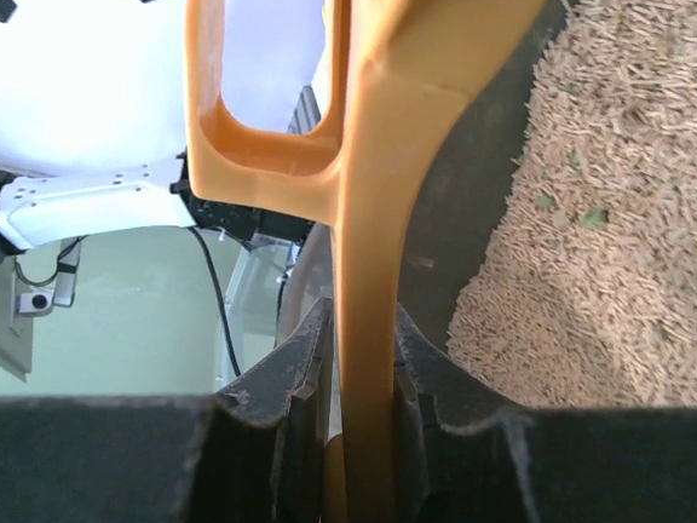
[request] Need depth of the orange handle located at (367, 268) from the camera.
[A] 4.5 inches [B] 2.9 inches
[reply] [B] 2.9 inches
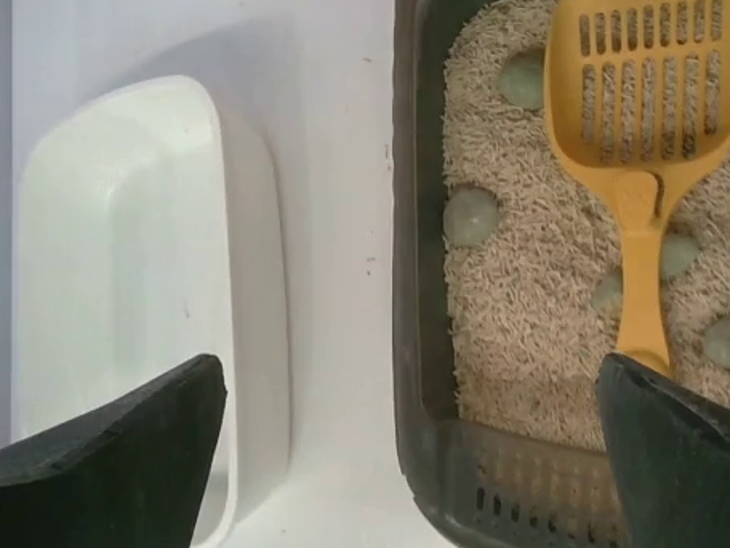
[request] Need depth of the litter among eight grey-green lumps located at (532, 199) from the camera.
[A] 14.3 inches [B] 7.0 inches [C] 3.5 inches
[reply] [A] 14.3 inches
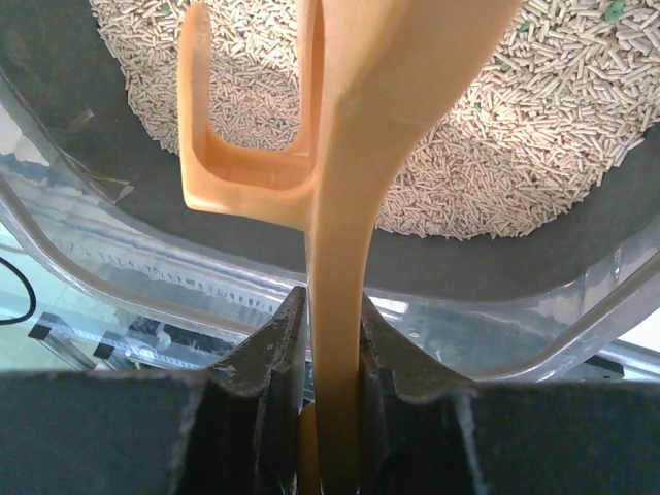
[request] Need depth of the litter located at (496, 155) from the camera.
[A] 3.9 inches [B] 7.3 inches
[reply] [B] 7.3 inches
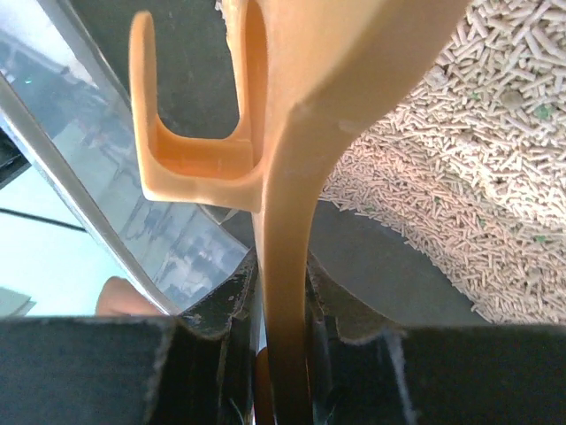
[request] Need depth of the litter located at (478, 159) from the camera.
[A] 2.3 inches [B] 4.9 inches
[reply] [B] 4.9 inches
